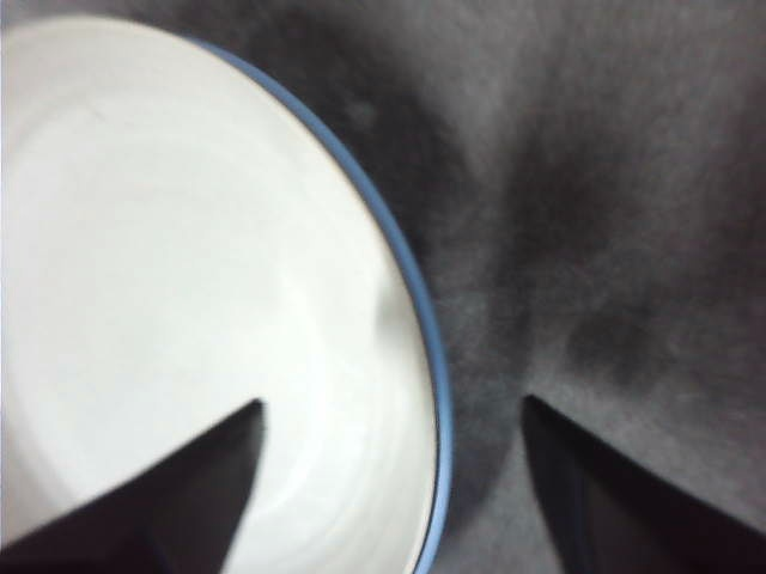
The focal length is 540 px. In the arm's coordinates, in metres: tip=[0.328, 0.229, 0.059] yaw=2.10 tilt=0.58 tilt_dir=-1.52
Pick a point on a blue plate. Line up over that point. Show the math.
Blue plate: pixel (421, 313)
Spot straight below the gripper: (421, 399)
Gap right in the picture ~ 0.000 m
Gap up in the picture ~ 0.021 m
Picture right, in the arm's axes = (cos(yaw), sin(yaw)) = (cos(2.10), sin(2.10)) = (-0.505, 0.863)
Picture up, in the arm's axes = (-sin(yaw), cos(yaw)) = (-0.863, -0.505)
Move = gap right * picture right + gap up * picture up = 0.000 * (-0.505, 0.863) + 0.021 * (-0.863, -0.505) = (-0.018, -0.011) m
Goal = tip + move = (0.328, 0.229) + (-0.018, -0.011) = (0.310, 0.218) m
Distance to move = sqrt((-0.018)**2 + (-0.011)**2) = 0.021 m
Lined up before moving (within 0.02 m)? 0.021 >= 0.02, so no
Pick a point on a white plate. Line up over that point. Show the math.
White plate: pixel (181, 274)
Spot straight below the gripper: (421, 399)
Gap right in the picture ~ -0.085 m
Gap up in the picture ~ 0.025 m
Picture right, in the arm's axes = (cos(yaw), sin(yaw)) = (cos(2.10), sin(2.10)) = (-0.505, 0.863)
Picture up, in the arm's axes = (-sin(yaw), cos(yaw)) = (-0.863, -0.505)
Move = gap right * picture right + gap up * picture up = -0.085 * (-0.505, 0.863) + 0.025 * (-0.863, -0.505) = (0.021, -0.086) m
Goal = tip + move = (0.328, 0.229) + (0.021, -0.086) = (0.349, 0.143) m
Distance to move = sqrt(0.021**2 + (-0.086)**2) = 0.089 m
Lined up before moving (within 0.02 m)? 0.089 >= 0.02, so no
